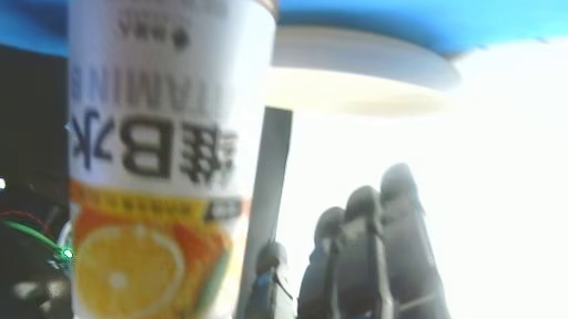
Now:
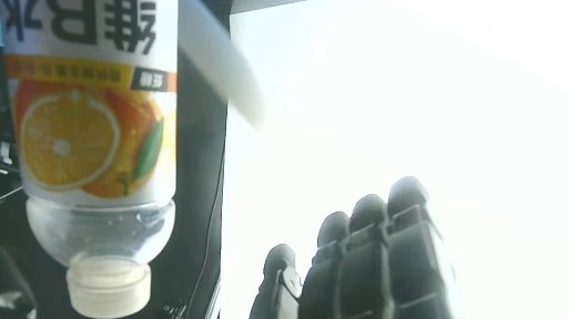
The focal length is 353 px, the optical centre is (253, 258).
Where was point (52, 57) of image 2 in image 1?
[119, 189]
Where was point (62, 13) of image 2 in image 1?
[135, 147]
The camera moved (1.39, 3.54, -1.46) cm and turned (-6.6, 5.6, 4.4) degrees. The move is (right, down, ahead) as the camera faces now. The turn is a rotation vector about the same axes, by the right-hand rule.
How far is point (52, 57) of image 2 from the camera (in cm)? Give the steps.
In image 1: (119, 189)
Lens distortion: too large to triangulate
Estimated depth: about 10.5 cm
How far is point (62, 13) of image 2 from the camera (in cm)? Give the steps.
In image 1: (135, 147)
Lens distortion: too large to triangulate
Estimated depth: about 10.1 cm
